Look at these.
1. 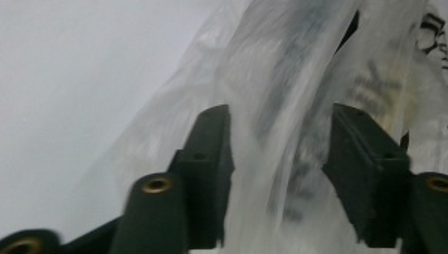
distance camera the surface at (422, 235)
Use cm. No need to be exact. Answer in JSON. {"estimate_cm": 6}
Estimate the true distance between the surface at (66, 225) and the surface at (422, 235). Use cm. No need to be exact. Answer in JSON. {"estimate_cm": 20}
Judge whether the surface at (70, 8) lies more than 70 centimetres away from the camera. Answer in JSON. {"estimate": false}
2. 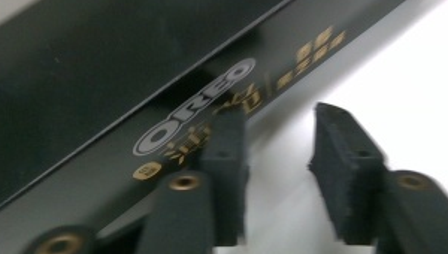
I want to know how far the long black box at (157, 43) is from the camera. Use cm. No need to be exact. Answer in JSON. {"estimate_cm": 7}
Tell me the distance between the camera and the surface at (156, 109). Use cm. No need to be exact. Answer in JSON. {"estimate_cm": 7}
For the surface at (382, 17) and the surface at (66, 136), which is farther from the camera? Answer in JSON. {"estimate": "surface at (382, 17)"}
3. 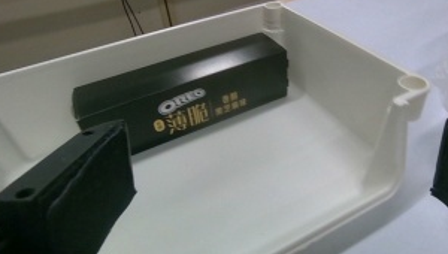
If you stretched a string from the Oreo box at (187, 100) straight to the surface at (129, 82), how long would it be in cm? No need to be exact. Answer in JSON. {"estimate_cm": 5}
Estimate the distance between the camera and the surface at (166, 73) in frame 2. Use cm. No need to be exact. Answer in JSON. {"estimate_cm": 7}
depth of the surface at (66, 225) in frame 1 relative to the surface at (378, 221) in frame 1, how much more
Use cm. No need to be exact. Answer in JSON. {"estimate_cm": 13}
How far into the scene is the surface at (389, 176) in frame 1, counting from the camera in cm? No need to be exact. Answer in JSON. {"estimate_cm": 7}
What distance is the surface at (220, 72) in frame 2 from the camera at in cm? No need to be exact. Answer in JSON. {"estimate_cm": 7}
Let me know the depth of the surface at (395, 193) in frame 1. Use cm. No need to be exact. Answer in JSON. {"estimate_cm": 7}
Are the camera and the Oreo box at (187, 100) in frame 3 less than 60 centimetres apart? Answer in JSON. {"estimate": true}
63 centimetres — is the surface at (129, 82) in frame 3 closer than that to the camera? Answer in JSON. {"estimate": true}
